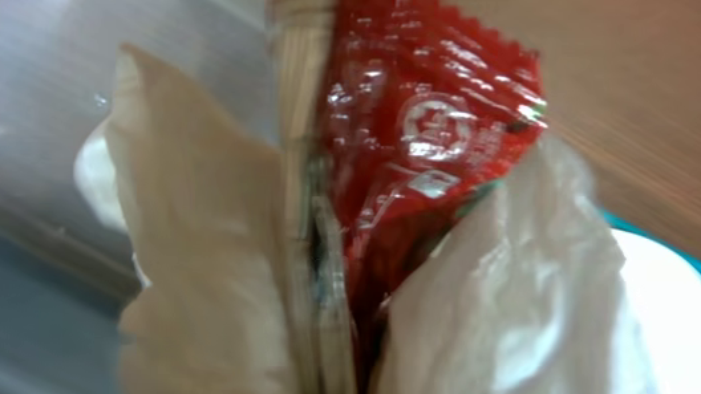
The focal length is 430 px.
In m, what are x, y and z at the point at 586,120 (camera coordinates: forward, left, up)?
(0.258, -0.142, 0.047)

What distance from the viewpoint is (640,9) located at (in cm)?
24.9

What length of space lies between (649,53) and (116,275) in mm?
343

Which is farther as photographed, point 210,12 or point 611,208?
point 611,208

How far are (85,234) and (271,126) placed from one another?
125mm

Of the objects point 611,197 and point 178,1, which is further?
point 611,197

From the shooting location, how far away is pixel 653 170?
266 mm

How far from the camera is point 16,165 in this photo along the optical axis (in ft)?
0.791

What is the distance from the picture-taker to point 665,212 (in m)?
0.271

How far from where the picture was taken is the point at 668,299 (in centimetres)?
26.5

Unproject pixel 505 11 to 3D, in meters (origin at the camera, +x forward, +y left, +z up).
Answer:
(0.244, -0.089, 0.107)

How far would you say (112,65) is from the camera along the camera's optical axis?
236 millimetres

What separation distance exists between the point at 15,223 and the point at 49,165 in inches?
1.54

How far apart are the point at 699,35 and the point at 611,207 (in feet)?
0.377

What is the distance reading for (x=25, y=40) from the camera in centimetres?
23.1

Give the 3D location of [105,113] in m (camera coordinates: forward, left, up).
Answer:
(0.240, 0.138, 0.047)

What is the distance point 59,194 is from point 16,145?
0.035 metres

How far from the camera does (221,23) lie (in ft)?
0.772

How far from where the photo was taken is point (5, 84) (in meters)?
0.233

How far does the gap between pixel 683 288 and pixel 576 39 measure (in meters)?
0.165

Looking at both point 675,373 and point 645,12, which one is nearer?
point 645,12
